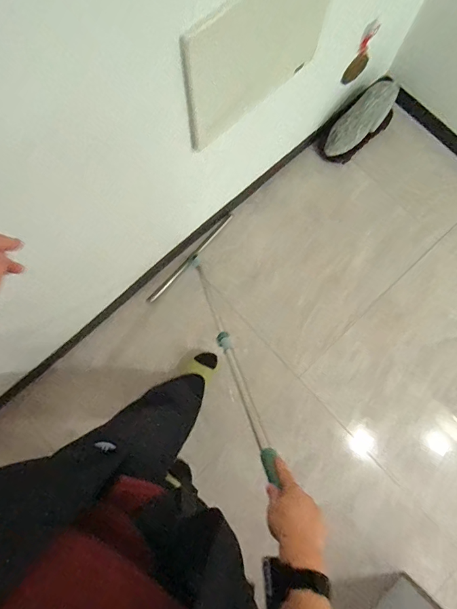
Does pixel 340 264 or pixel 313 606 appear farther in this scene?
pixel 340 264

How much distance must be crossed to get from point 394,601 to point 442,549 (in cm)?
28.5

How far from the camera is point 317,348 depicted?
54.58 inches

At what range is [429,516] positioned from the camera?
1271mm

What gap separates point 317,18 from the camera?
90.0 cm

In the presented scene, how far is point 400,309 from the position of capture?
1.41 m

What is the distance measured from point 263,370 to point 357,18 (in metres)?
1.15

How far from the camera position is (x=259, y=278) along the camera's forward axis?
144.3 centimetres

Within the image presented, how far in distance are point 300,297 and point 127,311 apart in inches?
25.32

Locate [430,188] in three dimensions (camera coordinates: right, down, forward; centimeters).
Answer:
(79.7, -45.6, 149.7)

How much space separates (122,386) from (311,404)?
0.69m

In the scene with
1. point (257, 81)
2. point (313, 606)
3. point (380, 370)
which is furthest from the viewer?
point (380, 370)

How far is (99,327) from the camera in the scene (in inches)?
54.78

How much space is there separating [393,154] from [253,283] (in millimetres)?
787

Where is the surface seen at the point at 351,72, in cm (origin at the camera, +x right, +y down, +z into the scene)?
(41.9, -78.7, 128.7)

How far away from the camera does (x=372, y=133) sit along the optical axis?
5.103 ft

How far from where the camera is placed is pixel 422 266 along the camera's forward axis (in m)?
1.44

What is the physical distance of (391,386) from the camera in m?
1.36

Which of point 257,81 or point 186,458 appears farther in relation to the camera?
point 186,458

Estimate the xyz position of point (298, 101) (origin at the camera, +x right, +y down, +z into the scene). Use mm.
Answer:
(238, -687, 1283)

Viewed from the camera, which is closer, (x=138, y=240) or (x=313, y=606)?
(x=313, y=606)

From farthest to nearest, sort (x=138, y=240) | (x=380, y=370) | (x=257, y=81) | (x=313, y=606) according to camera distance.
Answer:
(x=380, y=370) → (x=138, y=240) → (x=257, y=81) → (x=313, y=606)

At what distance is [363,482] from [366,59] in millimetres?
1427
